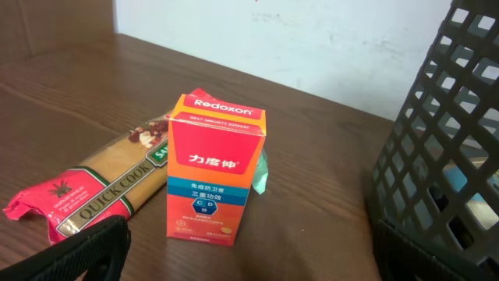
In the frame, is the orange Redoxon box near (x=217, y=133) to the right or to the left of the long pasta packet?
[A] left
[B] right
B
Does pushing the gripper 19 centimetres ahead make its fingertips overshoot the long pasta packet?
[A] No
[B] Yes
B
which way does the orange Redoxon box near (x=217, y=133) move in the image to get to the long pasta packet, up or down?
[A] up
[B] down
B
